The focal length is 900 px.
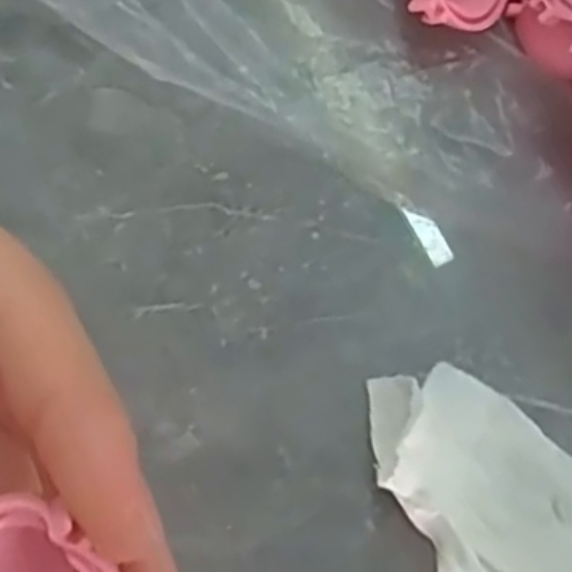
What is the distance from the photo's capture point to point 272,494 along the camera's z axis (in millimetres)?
208

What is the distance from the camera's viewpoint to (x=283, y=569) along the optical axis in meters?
0.21

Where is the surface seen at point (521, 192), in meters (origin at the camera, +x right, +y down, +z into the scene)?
(0.054, -0.022, 0.208)

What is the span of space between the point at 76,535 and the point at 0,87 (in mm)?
119

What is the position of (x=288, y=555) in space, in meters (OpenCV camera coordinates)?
(0.001, 0.056, 0.208)

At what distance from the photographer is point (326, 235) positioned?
8.26 inches

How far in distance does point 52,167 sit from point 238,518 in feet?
0.29

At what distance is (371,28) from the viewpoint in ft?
0.69

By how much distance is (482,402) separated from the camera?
0.671ft

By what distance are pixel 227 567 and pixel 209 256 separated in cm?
6.6

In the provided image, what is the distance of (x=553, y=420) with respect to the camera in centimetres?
20.8

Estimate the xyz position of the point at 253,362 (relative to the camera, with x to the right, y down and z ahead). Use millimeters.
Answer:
(-7, 16, 209)

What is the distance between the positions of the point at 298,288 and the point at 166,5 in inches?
2.93

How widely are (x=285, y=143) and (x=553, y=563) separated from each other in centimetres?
10.6

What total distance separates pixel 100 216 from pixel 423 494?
0.306 ft

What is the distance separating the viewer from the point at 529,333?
20.8cm

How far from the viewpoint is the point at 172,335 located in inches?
8.24

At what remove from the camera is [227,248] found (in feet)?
0.69
